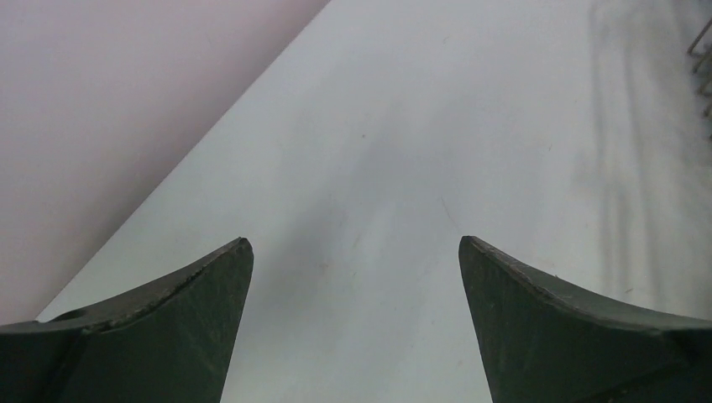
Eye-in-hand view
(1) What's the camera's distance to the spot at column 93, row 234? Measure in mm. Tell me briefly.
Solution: About 307 mm.
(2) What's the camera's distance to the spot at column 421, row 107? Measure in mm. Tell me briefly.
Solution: About 344 mm.
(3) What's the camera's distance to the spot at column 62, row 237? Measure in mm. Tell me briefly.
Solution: About 292 mm.
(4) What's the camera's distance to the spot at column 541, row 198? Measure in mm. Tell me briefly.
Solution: About 280 mm.
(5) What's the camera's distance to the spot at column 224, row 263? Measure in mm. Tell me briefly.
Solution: About 119 mm.
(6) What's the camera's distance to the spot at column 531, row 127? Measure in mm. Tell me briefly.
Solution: About 320 mm.
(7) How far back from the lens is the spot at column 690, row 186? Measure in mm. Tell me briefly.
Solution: Its depth is about 275 mm.
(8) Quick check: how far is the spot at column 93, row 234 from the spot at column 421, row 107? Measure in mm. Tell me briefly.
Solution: They're about 313 mm apart.
